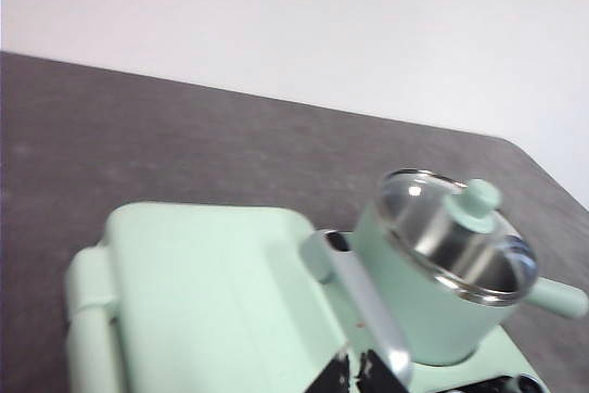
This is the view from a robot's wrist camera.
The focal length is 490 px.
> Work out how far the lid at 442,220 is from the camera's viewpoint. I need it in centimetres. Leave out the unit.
41.1
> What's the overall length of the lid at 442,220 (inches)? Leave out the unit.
5.9
